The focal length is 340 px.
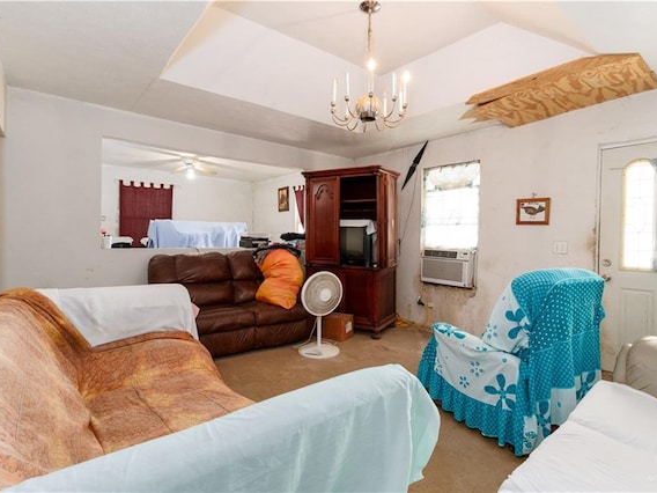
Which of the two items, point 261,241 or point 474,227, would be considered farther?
point 261,241

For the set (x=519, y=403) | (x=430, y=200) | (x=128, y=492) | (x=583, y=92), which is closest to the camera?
(x=128, y=492)

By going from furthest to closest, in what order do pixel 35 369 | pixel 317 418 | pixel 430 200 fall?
pixel 430 200
pixel 35 369
pixel 317 418

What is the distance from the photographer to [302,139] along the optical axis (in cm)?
406

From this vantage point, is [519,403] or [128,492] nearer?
[128,492]

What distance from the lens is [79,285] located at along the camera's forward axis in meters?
3.14

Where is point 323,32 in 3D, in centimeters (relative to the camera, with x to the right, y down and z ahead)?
(-4, -175, 279)

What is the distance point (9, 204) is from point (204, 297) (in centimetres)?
168

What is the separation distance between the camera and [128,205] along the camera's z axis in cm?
520

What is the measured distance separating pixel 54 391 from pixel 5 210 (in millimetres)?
2415

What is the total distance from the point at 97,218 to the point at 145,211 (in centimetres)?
224

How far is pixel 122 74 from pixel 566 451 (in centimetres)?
326

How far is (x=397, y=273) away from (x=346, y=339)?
1.30 m

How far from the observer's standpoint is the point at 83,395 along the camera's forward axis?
5.30ft

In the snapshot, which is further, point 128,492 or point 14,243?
point 14,243

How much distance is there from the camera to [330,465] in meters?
0.69

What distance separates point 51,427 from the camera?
3.26ft

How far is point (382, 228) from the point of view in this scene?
12.7 feet

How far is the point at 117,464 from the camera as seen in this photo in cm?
54

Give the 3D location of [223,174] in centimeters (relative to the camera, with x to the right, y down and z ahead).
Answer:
(-175, -122, 581)

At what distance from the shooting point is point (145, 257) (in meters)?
3.52

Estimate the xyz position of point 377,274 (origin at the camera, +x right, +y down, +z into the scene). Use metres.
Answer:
(0.56, 0.32, 3.78)

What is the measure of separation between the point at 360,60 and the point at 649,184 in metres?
2.63
